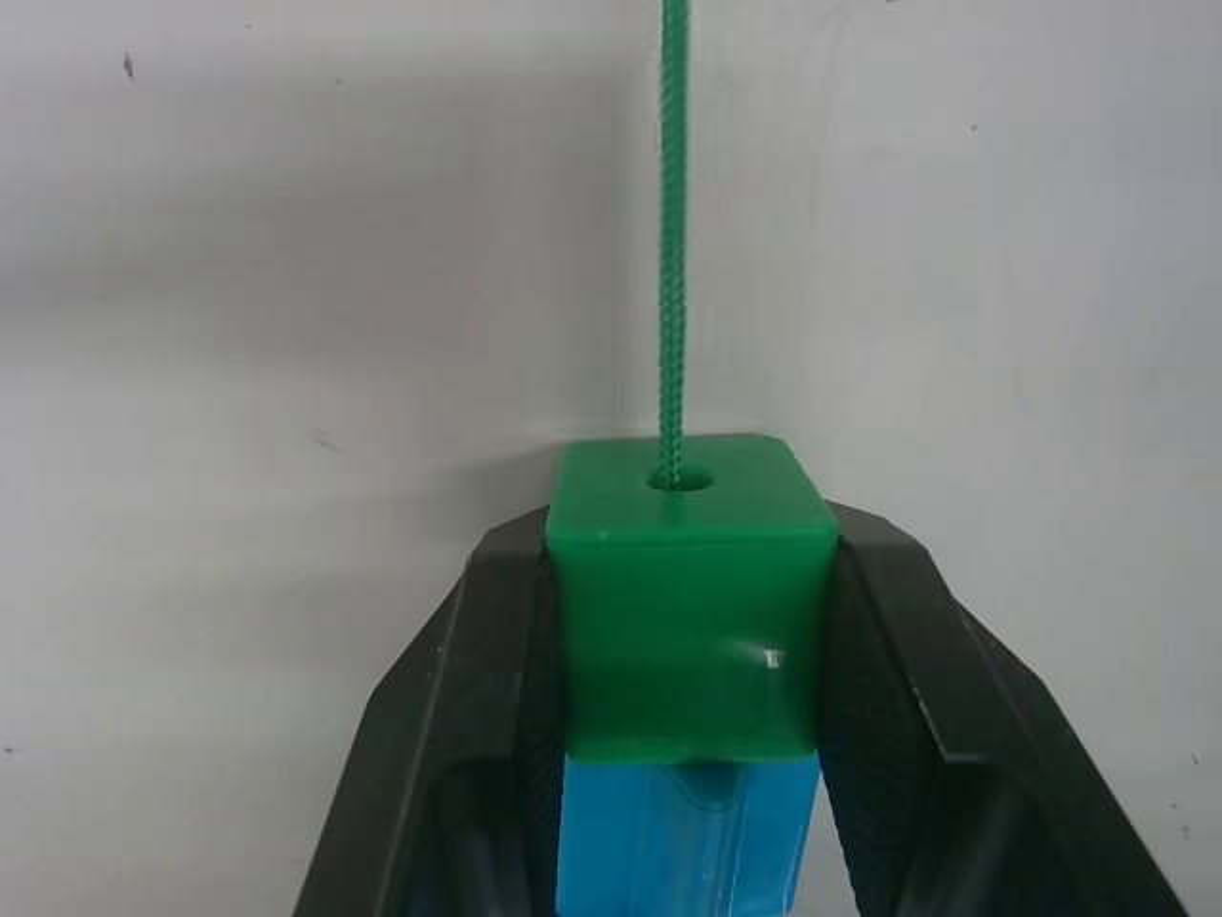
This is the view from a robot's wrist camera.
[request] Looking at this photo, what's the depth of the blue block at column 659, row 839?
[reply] Around 9.0 cm.
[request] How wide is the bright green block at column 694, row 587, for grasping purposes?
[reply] I'd say 2.6 cm.
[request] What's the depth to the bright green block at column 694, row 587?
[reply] 7.4 cm, roughly.
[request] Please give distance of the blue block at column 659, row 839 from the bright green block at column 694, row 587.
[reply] Around 3.7 cm, point to point.
